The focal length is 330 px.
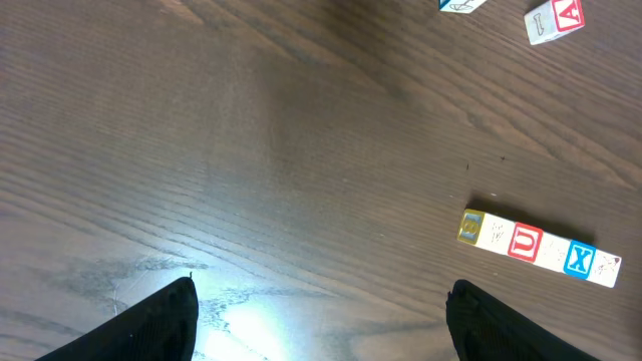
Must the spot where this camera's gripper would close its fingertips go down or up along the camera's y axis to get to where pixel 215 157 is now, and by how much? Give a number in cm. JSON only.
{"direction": "up", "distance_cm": 5.2}

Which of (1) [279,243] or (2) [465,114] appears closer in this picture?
(1) [279,243]

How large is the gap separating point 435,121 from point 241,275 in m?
0.215

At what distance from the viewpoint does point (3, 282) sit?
23.5 cm

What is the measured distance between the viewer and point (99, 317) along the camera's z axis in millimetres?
247

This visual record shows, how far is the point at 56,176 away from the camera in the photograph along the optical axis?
0.785 feet

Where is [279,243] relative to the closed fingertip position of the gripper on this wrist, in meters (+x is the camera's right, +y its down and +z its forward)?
(-0.036, 0.018, 0.176)

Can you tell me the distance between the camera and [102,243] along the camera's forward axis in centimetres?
24.6

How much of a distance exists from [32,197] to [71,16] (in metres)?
0.137

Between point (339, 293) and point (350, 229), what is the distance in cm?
5.7

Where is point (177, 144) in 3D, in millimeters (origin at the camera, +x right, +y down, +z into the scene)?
(-115, -29, 255)

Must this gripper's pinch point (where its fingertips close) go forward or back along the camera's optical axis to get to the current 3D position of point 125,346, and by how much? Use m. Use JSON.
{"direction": "back", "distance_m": 0.033}

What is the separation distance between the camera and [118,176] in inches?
9.73

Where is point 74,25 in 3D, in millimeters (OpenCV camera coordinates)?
(-185, -116, 240)

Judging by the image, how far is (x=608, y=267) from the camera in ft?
0.961

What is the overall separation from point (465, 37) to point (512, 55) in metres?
0.050

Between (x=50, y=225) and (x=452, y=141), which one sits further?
(x=452, y=141)

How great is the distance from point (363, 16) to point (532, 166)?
0.702 ft

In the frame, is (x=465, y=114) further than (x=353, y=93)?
Yes

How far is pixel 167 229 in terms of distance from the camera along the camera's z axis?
254 mm

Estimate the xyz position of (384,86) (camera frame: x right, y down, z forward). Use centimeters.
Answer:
(5.4, -8.3, 28.5)

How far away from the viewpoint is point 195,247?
259 mm

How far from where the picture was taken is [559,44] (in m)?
0.315

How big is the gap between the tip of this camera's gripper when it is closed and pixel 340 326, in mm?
210

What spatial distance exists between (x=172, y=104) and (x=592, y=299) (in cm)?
44.1
